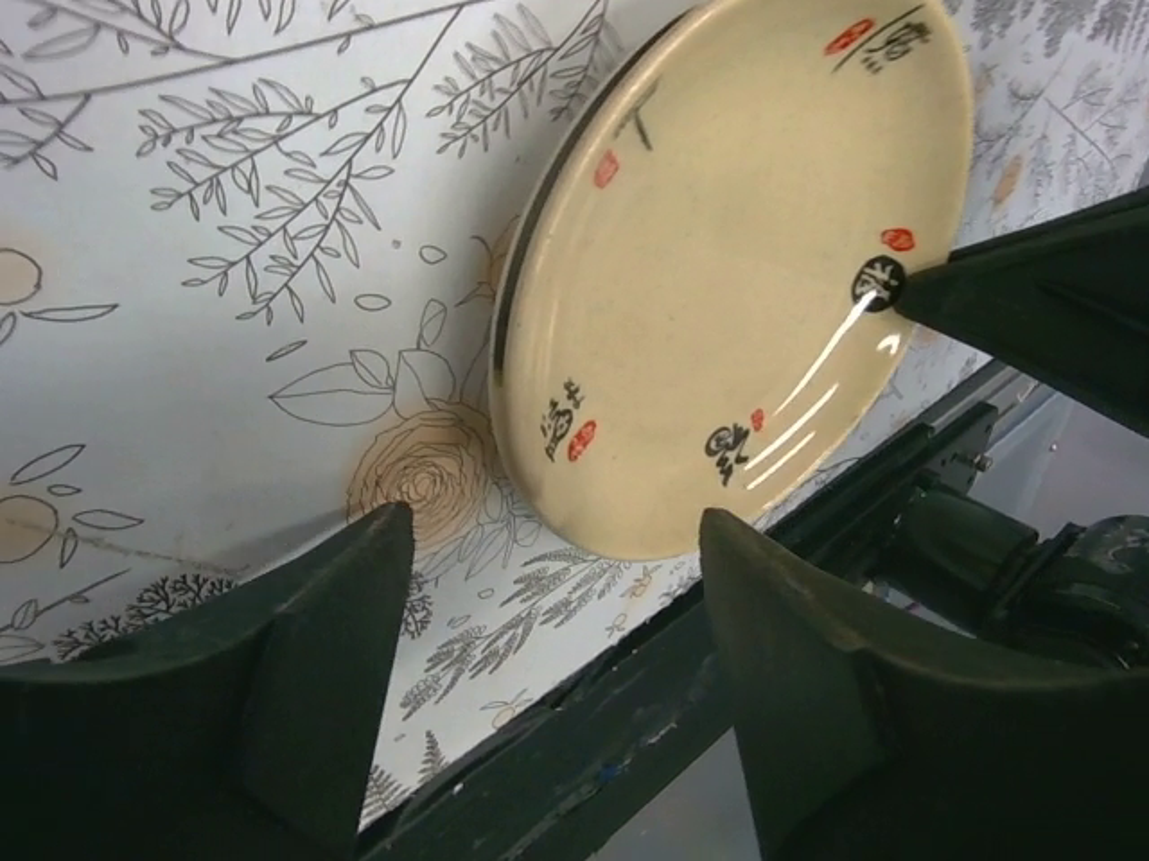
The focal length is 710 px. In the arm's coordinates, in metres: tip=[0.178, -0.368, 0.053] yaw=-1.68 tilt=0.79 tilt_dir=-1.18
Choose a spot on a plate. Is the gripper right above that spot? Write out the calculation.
Plate: pixel (692, 345)
Going straight down, the gripper lands at: (520, 498)
Gap right in the picture ~ 0.065 m
Gap up in the picture ~ 0.017 m
Picture right, in the arm's axes = (cos(yaw), sin(yaw)) = (cos(-1.68), sin(-1.68)) = (-0.109, -0.994)
Picture up, in the arm's axes = (-sin(yaw), cos(yaw)) = (0.994, -0.109)
Move = gap right * picture right + gap up * picture up = 0.065 * (-0.109, -0.994) + 0.017 * (0.994, -0.109) = (0.010, -0.066) m
Goal = tip + move = (0.178, -0.368) + (0.010, -0.066) = (0.188, -0.434) m
Length of the move = sqrt(0.010**2 + (-0.066)**2) = 0.067 m
Lined up (within 0.02 m)? 0.067 >= 0.02, so no
